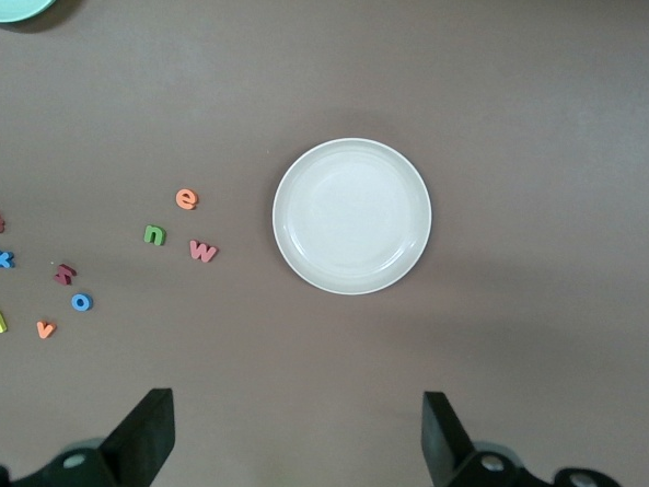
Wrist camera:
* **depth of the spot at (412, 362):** 59 cm
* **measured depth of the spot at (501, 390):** 59 cm
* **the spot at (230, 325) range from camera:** 60 cm
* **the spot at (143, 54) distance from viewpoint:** 53 cm
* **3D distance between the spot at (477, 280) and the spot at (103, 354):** 54 cm
